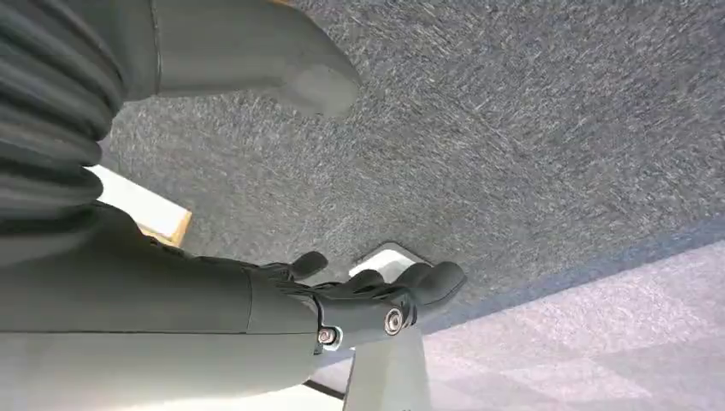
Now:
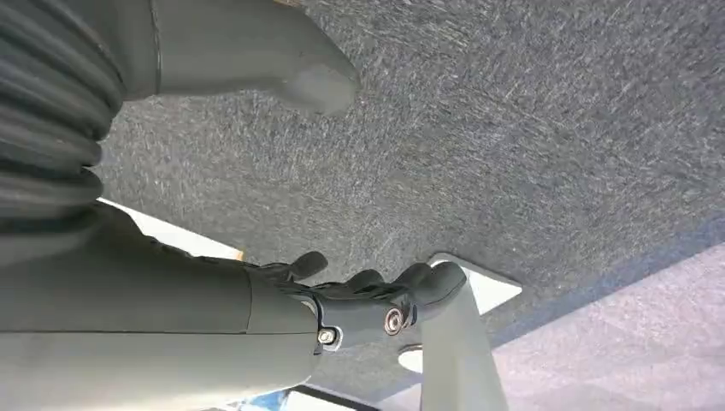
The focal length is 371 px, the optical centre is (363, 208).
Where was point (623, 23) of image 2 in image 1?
[590, 64]
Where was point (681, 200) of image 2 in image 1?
[608, 228]
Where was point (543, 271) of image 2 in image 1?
[480, 273]
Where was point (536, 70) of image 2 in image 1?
[507, 90]
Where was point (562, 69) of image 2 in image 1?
[530, 94]
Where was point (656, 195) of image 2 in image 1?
[588, 220]
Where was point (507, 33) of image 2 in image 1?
[487, 50]
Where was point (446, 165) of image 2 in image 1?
[409, 162]
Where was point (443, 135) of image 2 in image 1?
[411, 134]
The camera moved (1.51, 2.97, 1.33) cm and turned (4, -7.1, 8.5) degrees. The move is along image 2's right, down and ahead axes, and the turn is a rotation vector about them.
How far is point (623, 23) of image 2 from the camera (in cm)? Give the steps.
Same point in image 1: (590, 64)
Lens distortion: small
Corrected for the turn = (590, 64) rotated by (-4, 7.1, -8.5) degrees = (626, 45)
Disparity in y = 45 − 23 = 22 px
Pixels from centre = 45 − 208 = -163 px
Depth = (focal length × move down − pixels from centre × move ahead) ÷ disparity = (371 × 2.97 − (-163) × 1.33) ÷ 22 = (1101.87 − (-216.79)) ÷ 22 = 1318.66 ÷ 22 = 59.9 cm
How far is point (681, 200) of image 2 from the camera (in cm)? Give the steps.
Same point in image 1: (608, 228)
Lens distortion: small
Corrected for the turn = (608, 228) rotated by (-4, 7.1, -8.5) degrees = (683, 213)
Disparity in y = 213 − 200 = 13 px
Pixels from centre = 213 − 208 = 5 px
Depth = (focal length × move down − pixels from centre × move ahead) ÷ disparity = (371 × 2.97 − 5 × 1.33) ÷ 13 = (1101.87 − 6.65) ÷ 13 = 1095.22 ÷ 13 = 84.2 cm
